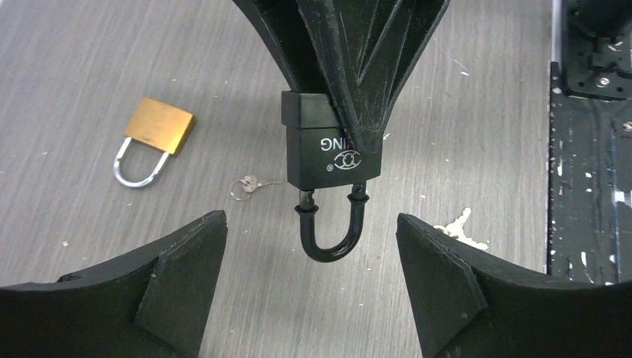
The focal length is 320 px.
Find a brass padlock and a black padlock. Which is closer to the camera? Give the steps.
Brass padlock: pixel (161, 123), depth ≈ 35.4 cm
Black padlock: pixel (326, 164), depth ≈ 15.9 cm
Depths: 15.9 < 35.4
Closer to the camera: black padlock
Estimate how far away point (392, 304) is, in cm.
31.3
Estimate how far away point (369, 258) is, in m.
0.326
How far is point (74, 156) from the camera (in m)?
0.365
